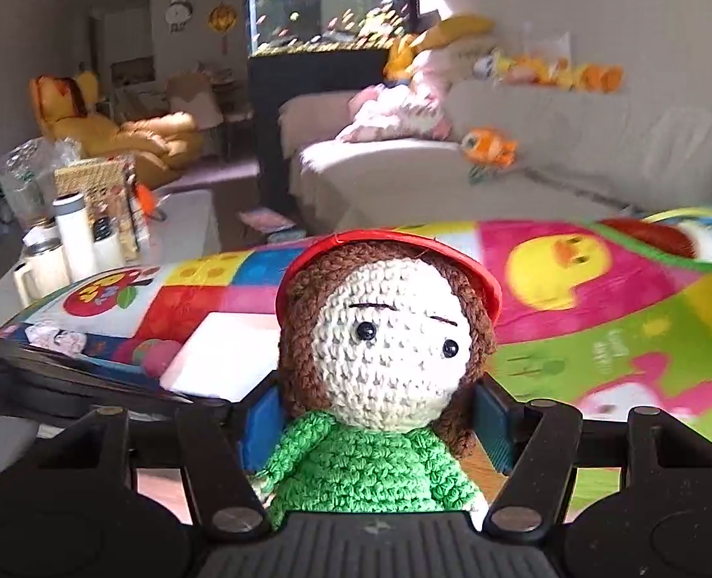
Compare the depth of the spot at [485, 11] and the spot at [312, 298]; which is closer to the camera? The spot at [312, 298]
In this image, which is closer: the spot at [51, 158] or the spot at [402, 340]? The spot at [402, 340]
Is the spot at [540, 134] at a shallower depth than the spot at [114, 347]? Nope
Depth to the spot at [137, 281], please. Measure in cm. About 59.3 centimeters
